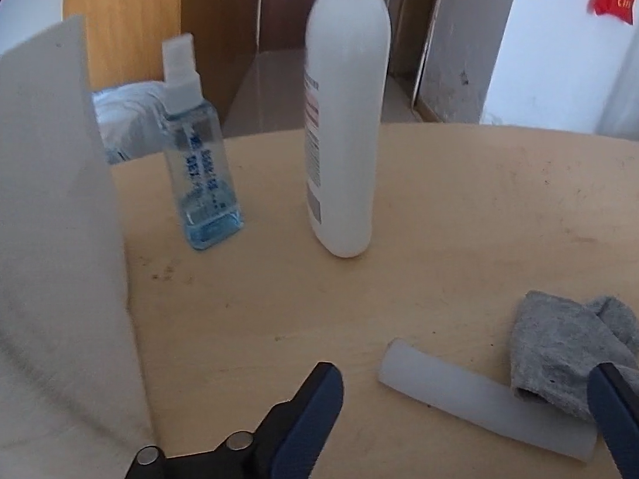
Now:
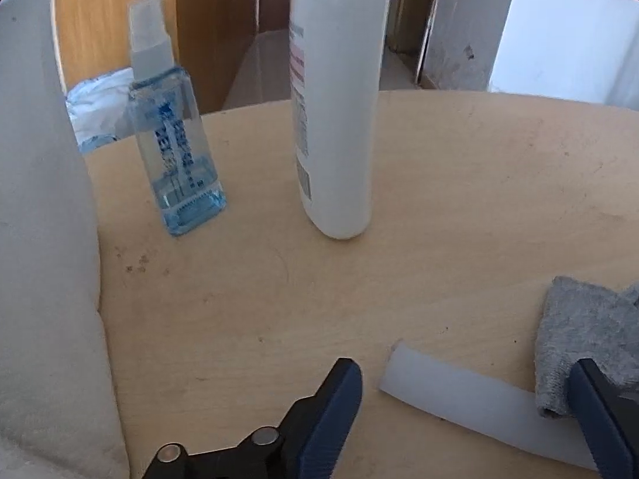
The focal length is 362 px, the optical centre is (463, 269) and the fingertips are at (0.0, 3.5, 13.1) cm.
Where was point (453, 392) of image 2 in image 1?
[439, 383]
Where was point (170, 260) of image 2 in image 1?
[193, 271]
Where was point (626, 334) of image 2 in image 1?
[588, 338]
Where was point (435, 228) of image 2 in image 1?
[427, 247]
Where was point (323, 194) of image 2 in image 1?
[332, 220]
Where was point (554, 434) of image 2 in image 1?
[526, 421]
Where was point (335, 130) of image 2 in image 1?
[343, 166]
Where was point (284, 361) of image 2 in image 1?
[298, 356]
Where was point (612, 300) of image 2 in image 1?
[577, 310]
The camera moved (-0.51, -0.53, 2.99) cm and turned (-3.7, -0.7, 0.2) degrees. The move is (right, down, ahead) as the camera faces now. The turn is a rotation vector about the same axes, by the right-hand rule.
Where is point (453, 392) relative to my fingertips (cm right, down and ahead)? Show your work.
In image 1: (439, 383)
Lens distortion: small
Corrected for the turn = (439, 383) rotated by (3.7, 0.7, -0.2) degrees = (444, 358)
Shift in y = 358 - 392 = -34 px
Pixels from centre = 358 - 269 = 89 px
Depth = (focal length × move down - pixels from centre × move ahead) / shift = (362 × (-0.53) - 89 × 2.99) / (-34) = (-191.86 - 266.11) / (-34) = -457.97 / (-34) = 13.5 cm
Right of the camera ≈ -0.4 cm
Down from the camera ≈ 4.8 cm
Offset = (right, down, depth) - fingertips = (-0.4, 4.8, 13.5) - (0.0, 3.5, 13.1) = (-0.4, 1.3, 0.4) cm
Between the fingers? maybe
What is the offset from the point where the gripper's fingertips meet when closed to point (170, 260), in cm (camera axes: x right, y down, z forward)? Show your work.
In image 1: (193, 271)
Lens distortion: too large to triangulate
Depth by eye ≈ 14.3 cm
Right of the camera ≈ -15.4 cm
Down from the camera ≈ -0.5 cm
Offset = (right, down, depth) - fingertips = (-15.4, -0.5, 14.3) - (0.0, 3.5, 13.1) = (-15.4, -4.0, 1.2) cm
Between the fingers? no
